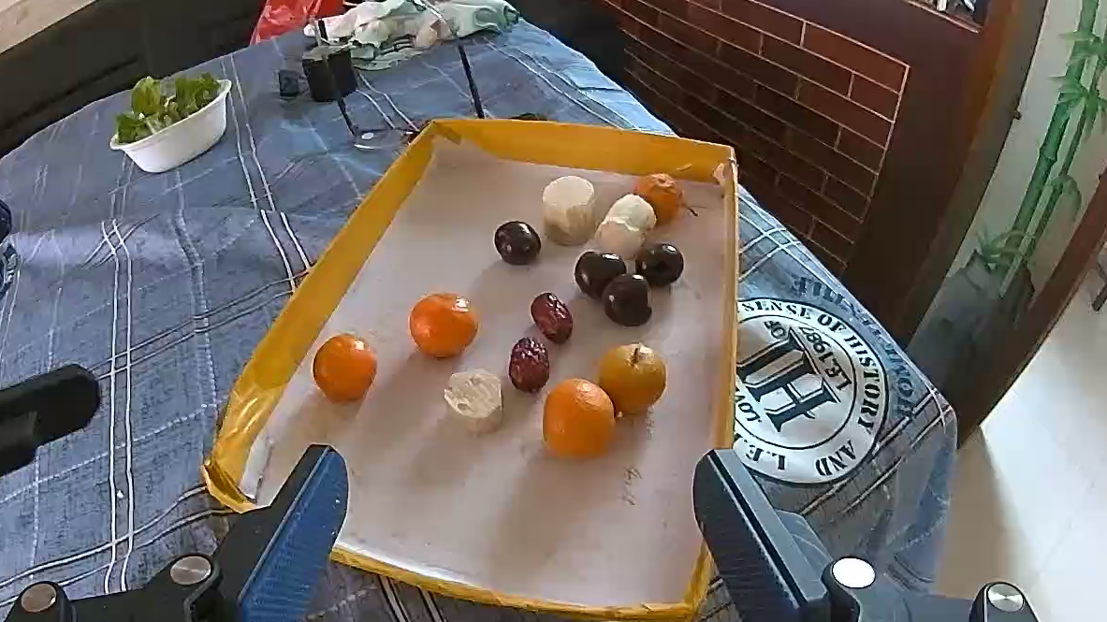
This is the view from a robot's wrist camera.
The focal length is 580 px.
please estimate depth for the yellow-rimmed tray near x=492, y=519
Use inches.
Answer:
Looks like 9.9 inches.
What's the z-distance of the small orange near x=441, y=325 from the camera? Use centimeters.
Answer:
The small orange near x=441, y=325 sits about 30.3 centimeters away.
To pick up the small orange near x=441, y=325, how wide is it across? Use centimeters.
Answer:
About 3.6 centimeters, judging by the image.
